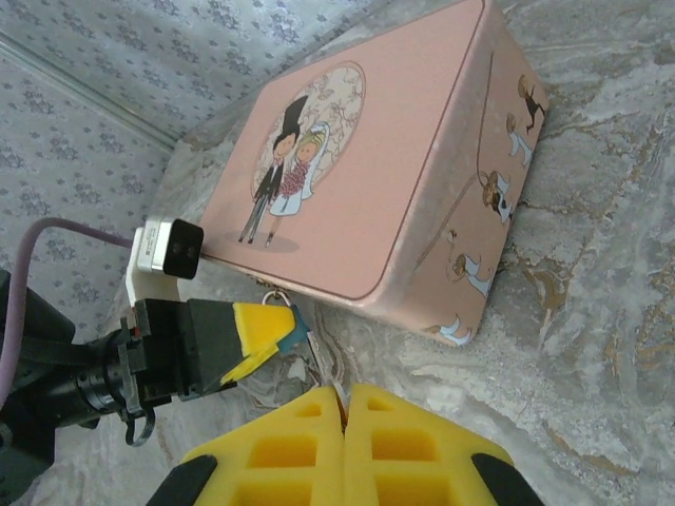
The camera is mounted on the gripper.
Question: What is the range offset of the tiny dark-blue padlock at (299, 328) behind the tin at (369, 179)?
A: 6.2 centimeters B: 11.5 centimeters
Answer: A

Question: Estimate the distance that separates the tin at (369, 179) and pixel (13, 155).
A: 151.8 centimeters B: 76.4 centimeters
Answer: B

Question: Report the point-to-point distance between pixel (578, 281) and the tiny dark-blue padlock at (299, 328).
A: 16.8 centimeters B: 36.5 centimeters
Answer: A

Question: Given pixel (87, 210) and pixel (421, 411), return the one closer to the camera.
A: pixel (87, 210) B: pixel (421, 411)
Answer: B

